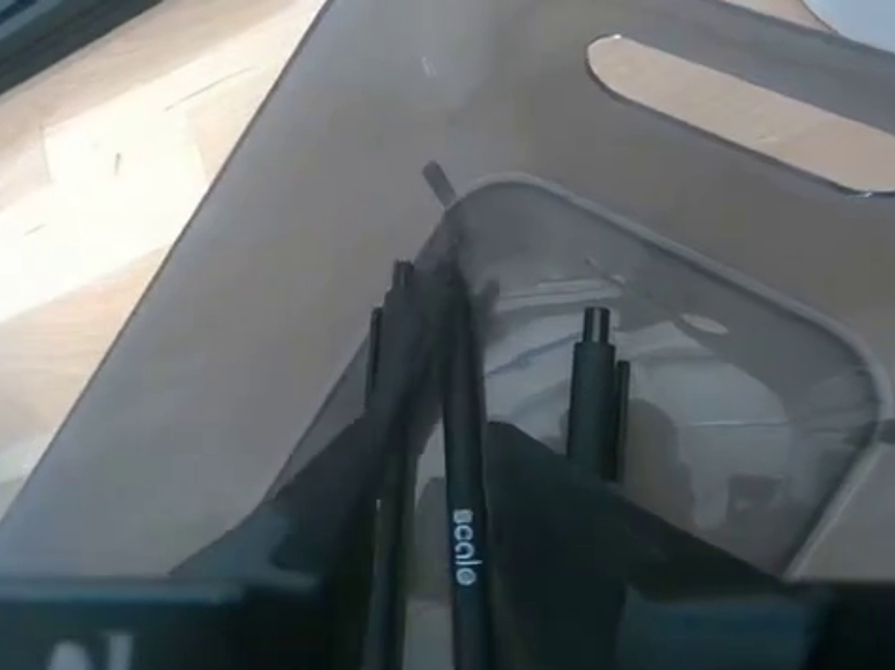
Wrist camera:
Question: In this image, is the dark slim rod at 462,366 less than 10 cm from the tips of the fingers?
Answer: Yes.

